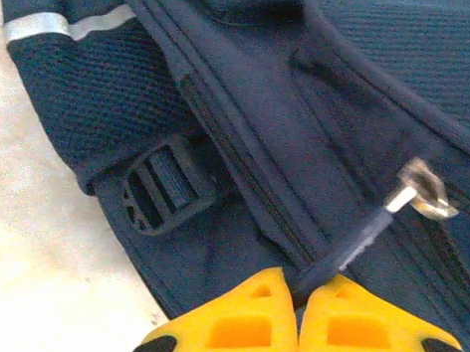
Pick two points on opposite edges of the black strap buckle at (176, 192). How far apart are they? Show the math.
True span ≈ 3.2 cm
Edge pixels: (152, 149), (191, 218)
Span in pixels = √((191 - 152)² + (218 - 149)²) = 79 px
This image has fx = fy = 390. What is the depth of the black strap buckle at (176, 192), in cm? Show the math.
Depth = focal length · true span / span in pixels = 390 · 3.2 / 79 = 15.8 cm
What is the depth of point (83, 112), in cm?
16.3
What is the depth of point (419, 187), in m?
0.088
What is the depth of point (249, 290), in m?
0.081
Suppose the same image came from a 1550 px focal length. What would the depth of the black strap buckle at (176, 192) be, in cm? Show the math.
Depth = focal length · true span / span in pixels = 1550 · 3.2 / 79 = 62.8 cm
